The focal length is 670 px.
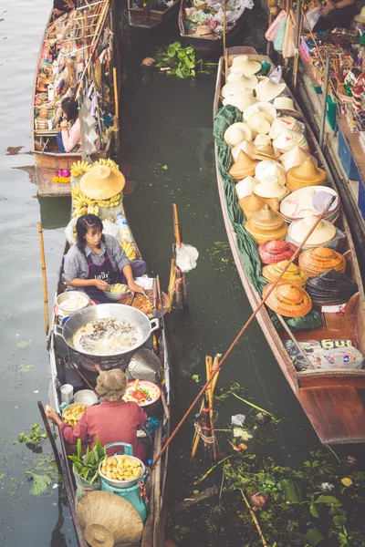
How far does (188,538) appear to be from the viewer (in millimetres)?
4965

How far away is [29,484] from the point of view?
211 inches

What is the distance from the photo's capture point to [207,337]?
22.3 ft

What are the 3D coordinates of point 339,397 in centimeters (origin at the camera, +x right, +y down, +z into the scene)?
(124, 98, 525)

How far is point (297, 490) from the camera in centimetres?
525

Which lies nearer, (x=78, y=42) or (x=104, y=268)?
(x=104, y=268)

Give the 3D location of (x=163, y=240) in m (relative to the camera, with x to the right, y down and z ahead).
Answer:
(-0.23, -0.41, 8.19)

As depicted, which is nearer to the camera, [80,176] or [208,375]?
[208,375]

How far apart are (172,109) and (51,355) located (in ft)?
22.4

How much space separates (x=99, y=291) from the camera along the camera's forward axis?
6.09 metres

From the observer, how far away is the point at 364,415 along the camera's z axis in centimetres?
512

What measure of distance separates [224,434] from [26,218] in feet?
14.1

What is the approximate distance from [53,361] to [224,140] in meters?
4.18

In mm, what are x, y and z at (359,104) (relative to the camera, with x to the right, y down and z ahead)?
(1854, -1777, 7016)

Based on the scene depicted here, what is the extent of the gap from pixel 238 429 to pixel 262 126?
4.16 m

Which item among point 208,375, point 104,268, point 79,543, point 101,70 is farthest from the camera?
point 101,70

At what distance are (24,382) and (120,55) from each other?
8.70 m

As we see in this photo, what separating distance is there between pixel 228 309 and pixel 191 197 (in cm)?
235

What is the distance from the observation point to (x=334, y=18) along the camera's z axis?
32.6ft

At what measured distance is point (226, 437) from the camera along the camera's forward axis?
5.79 meters

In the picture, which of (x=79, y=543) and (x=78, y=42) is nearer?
(x=79, y=543)

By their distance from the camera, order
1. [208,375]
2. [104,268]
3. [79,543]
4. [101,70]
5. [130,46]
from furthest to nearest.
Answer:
[130,46] → [101,70] → [104,268] → [208,375] → [79,543]

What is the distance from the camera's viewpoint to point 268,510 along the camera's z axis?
511cm
